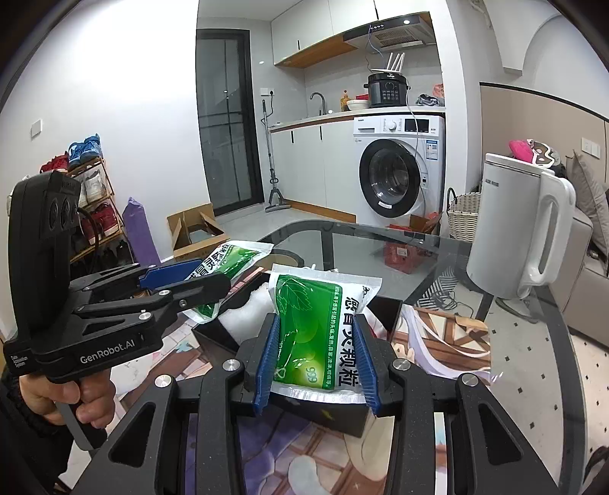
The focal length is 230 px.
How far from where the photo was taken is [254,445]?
16.1 cm

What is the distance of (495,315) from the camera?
0.81 m

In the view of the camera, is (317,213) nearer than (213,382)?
No

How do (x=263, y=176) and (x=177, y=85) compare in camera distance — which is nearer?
(x=177, y=85)

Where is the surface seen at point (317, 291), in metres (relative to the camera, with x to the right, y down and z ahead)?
(0.001, 0.015, 0.128)

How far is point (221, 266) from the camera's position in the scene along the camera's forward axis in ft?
0.58

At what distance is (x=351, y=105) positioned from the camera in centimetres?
140.2

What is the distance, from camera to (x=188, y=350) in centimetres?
26.8

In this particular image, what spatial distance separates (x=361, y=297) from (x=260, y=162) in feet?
8.09

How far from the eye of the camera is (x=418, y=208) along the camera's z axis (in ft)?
4.05

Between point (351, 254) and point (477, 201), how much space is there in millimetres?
937

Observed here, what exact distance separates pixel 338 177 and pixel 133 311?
1826mm

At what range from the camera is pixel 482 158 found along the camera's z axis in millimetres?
1214

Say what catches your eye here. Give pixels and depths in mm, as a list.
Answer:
- black box (386, 308): 228 mm

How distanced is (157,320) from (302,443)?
0.16 metres

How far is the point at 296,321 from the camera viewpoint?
0.12 meters

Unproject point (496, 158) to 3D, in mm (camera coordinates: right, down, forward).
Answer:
(270, -158, 244)

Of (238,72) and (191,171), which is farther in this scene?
(238,72)
